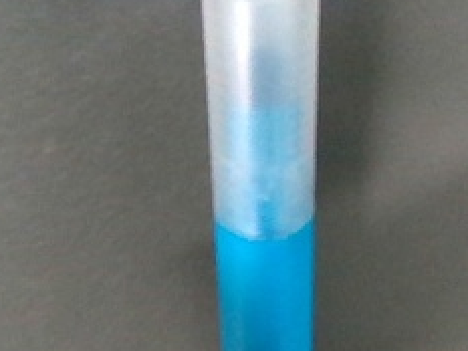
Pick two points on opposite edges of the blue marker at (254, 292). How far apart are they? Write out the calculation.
True span: about 1.5 cm
Edge pixels: (218, 292), (311, 292)
Apparent span = 311 - 218 = 93 px
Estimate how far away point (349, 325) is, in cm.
15.5
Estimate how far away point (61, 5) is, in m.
0.114
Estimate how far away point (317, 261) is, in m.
0.145
